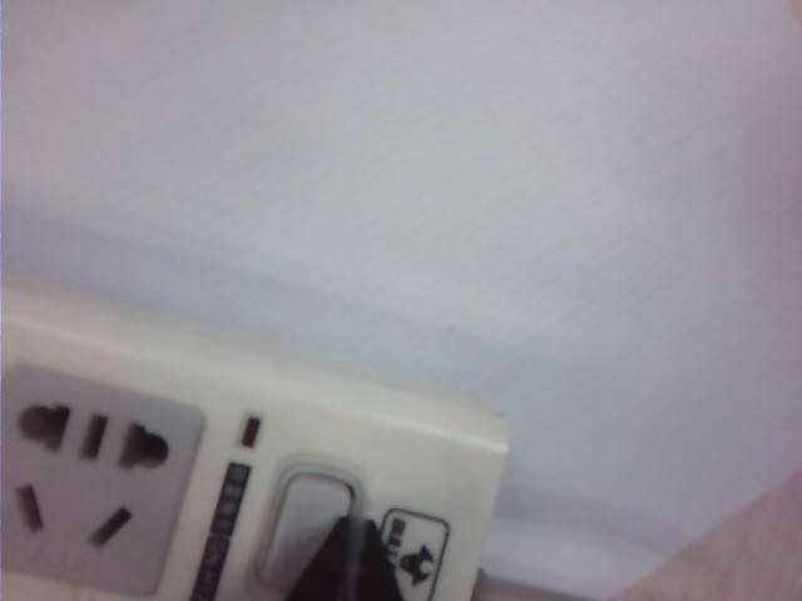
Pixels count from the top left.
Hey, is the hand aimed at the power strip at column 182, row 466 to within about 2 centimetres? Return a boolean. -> False
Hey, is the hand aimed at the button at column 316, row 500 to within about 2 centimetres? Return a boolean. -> True
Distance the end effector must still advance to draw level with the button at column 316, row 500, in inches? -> 0.3 inches
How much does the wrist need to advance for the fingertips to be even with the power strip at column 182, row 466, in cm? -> 0.9 centimetres
